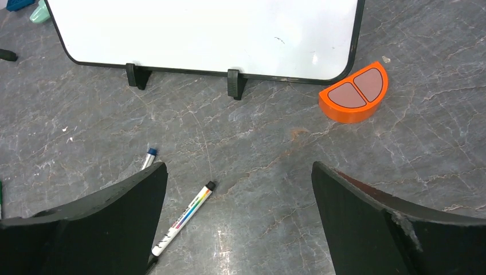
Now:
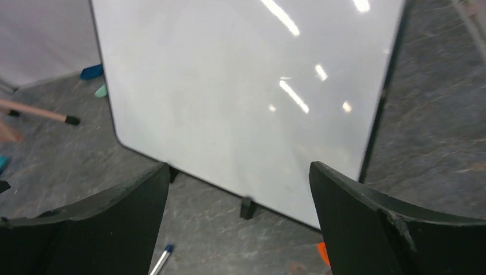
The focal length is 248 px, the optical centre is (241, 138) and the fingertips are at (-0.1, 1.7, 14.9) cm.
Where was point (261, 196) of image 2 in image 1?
[249, 66]
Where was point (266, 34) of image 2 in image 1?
out of view
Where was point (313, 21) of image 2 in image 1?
out of view
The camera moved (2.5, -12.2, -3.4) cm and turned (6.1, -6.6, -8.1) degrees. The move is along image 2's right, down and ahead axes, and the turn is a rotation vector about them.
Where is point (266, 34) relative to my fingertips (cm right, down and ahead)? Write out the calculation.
Match in image 1: out of view, so can't triangulate
Depth by eye ≈ 23.7 cm
Right of the camera = (x - centre x) · depth / focal length = (266 - 241) · 23.7 / 248 = 2.4 cm
Down from the camera = (y - centre y) · depth / focal length = (34 - 138) · 23.7 / 248 = -9.9 cm
From the fingertips = (right, down, depth) - fingertips = (2.4, -9.9, 23.7) - (-0.1, 1.7, 14.9) = (2.5, -11.6, 8.8) cm
Would the fingertips close on that exact spot? no
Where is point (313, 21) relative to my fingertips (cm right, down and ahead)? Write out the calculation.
Match in image 1: out of view, so can't triangulate
Depth by eye ≈ 21.2 cm
Right of the camera = (x - centre x) · depth / focal length = (313 - 241) · 21.2 / 248 = 6.2 cm
Down from the camera = (y - centre y) · depth / focal length = (21 - 138) · 21.2 / 248 = -10.0 cm
From the fingertips = (right, down, depth) - fingertips = (6.2, -10.0, 21.2) - (-0.1, 1.7, 14.9) = (6.3, -11.7, 6.3) cm
Would the fingertips close on that exact spot? no
